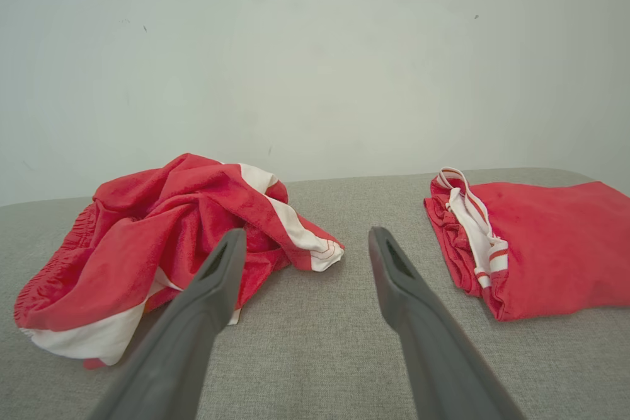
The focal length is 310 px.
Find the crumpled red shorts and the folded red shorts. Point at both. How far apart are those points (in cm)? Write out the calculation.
Crumpled red shorts: pixel (166, 230), depth ≈ 21.7 cm
Folded red shorts: pixel (575, 244), depth ≈ 23.2 cm
Offset in the image plane ≈ 30.4 cm
Depth offset = 23.2 - 21.7 = 1.5 cm
Straight-line distance = √(offset in the image plane² + depth offset²) = √(30.4² + 1.5²) = 30.4 cm
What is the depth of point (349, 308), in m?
0.232
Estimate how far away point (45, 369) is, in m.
0.213
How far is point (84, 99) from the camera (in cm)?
60.7
